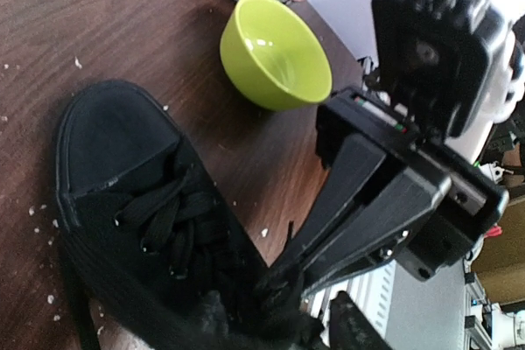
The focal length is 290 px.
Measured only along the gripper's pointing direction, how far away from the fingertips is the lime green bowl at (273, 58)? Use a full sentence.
Moving straight along its axis, the tool tip reaches the level of the lime green bowl at (273, 58) after 23.6 cm.
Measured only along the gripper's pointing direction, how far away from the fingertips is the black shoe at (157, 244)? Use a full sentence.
Moving straight along its axis, the tool tip reaches the level of the black shoe at (157, 244) after 2.7 cm.
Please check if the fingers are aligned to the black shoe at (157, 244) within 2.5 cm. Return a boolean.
false
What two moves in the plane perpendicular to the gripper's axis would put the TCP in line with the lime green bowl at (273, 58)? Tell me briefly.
Shift 0.5 cm left and 5.5 cm up.
